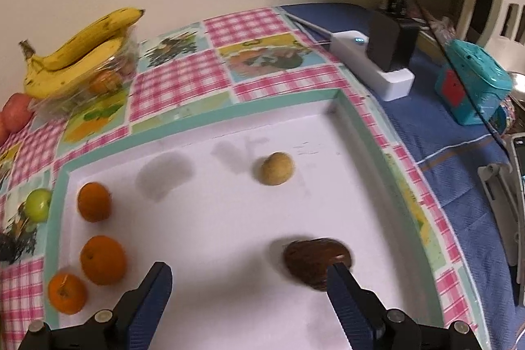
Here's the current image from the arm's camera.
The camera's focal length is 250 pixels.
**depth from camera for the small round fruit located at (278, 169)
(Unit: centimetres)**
The small round fruit located at (278, 169) sits about 18.3 centimetres away.

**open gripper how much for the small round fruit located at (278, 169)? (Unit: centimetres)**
3.2 centimetres, roughly.

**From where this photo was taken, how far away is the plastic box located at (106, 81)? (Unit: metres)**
Roughly 0.280 metres.

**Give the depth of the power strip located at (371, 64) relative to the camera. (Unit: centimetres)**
That's 22.4 centimetres.

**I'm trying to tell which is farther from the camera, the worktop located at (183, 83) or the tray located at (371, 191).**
The worktop sits farther back.

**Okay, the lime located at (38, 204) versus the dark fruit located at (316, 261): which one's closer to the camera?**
The dark fruit is in front.

